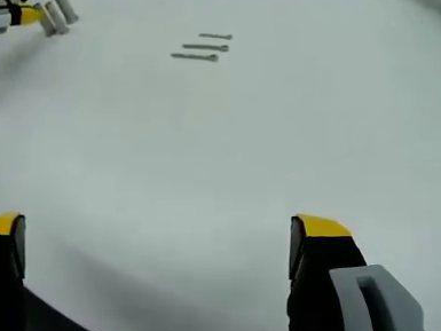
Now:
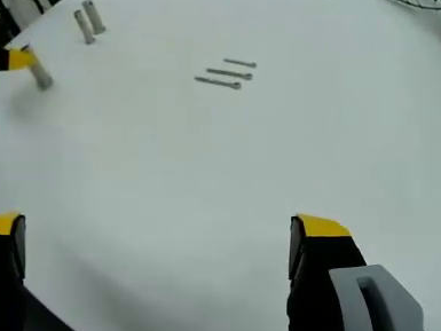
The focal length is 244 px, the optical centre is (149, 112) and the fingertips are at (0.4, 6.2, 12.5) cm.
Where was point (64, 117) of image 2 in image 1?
[44, 108]
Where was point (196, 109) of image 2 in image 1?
[174, 85]
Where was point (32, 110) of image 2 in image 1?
[13, 104]
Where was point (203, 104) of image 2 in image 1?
[181, 81]
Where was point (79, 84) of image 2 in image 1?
[56, 73]
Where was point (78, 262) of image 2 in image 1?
[79, 255]
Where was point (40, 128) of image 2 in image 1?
[23, 122]
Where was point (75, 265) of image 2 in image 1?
[76, 257]
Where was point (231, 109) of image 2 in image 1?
[210, 83]
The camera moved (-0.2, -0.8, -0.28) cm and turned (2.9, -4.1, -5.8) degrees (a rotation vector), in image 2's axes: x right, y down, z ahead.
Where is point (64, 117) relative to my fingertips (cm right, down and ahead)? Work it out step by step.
Match in image 1: (44, 108)
Lens distortion: small
With the camera's turn undone = (44, 108) rotated by (-2.9, 4.1, 5.8) degrees = (64, 111)
Shift in y = 111 - 117 = -6 px, too small to triangulate
Estimated depth ≈ 29.0 cm
Right of the camera ≈ -10.6 cm
Down from the camera ≈ 0.7 cm
Offset = (right, down, depth) - fingertips = (-10.6, 0.7, 29.0) - (0.4, 6.2, 12.5) = (-11.0, -5.5, 16.5) cm
Is that point where the fingertips would close? no
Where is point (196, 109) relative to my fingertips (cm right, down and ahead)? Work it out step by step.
Match in image 1: (174, 85)
Lens distortion: small
With the camera's turn undone = (174, 85) rotated by (-2.9, 4.1, 5.8) degrees = (194, 101)
Shift in y = 101 - 109 = -8 px, too small to triangulate
Estimated depth ≈ 24.1 cm
Right of the camera = (x - centre x) * depth / focal length = (196 - 149) * 24.1 / 244 = 4.6 cm
Down from the camera = (y - centre y) * depth / focal length = (109 - 112) * 24.1 / 244 = -0.3 cm
Offset = (right, down, depth) - fingertips = (4.6, -0.3, 24.1) - (0.4, 6.2, 12.5) = (4.2, -6.5, 11.6) cm
Is that point where the fingertips would close? no
